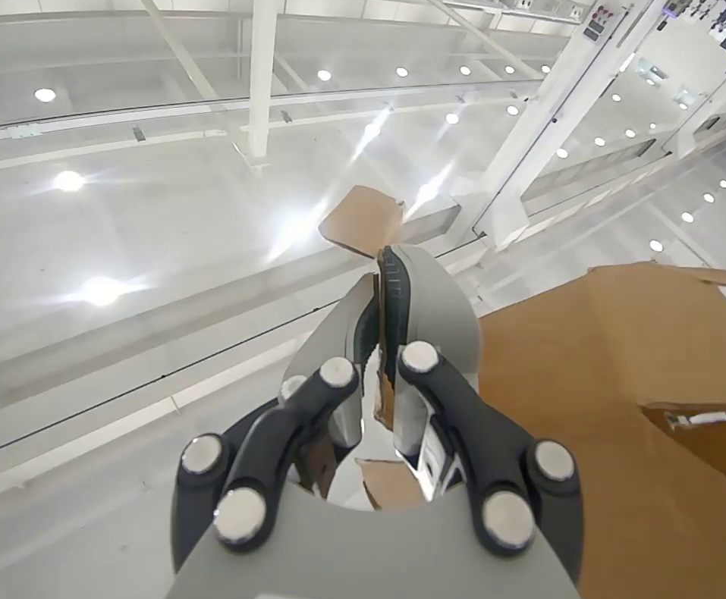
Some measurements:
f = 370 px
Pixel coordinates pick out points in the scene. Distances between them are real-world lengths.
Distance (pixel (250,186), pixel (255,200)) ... 0.18 metres
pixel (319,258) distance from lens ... 4.48 metres
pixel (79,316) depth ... 3.56 metres
